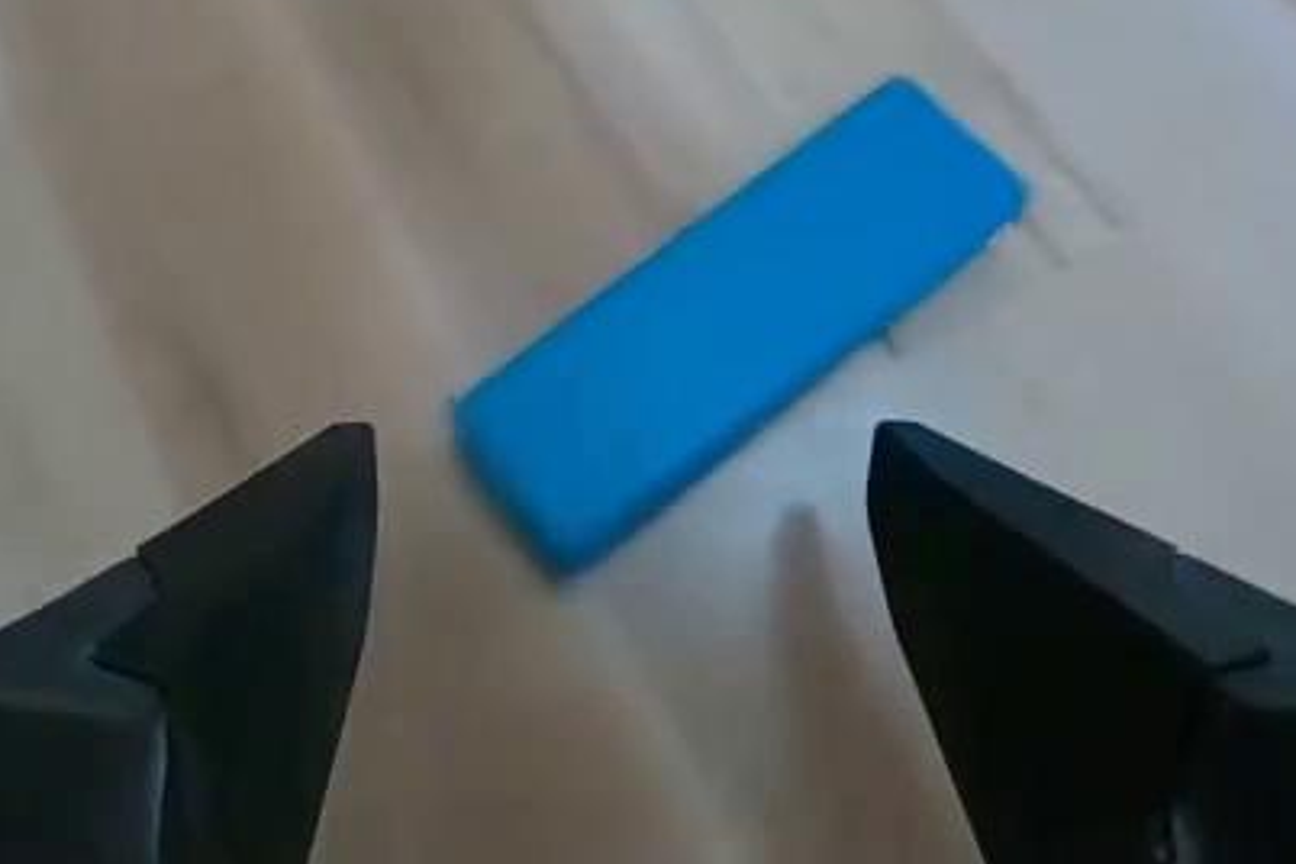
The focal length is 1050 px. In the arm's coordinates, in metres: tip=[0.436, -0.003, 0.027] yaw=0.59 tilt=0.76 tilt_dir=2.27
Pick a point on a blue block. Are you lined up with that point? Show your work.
Blue block: pixel (743, 320)
Spot straight below the gripper: (625, 498)
Error right in the picture ~ 0.015 m
Error up in the picture ~ 0.021 m
Picture right, in the arm's axes = (cos(yaw), sin(yaw)) = (cos(0.59), sin(0.59)) = (0.831, 0.556)
Picture up, in the arm's axes = (-sin(yaw), cos(yaw)) = (-0.556, 0.831)
Move = error right * picture right + error up * picture up = 0.015 * (0.831, 0.556) + 0.021 * (-0.556, 0.831) = (0.001, 0.026) m
Target = tip + move = (0.436, -0.003) + (0.001, 0.026) = (0.437, 0.023) m
Distance to move = sqrt(0.001**2 + 0.026**2) = 0.026 m
Lined up (within 0.02 m)? 0.026 >= 0.02, so no
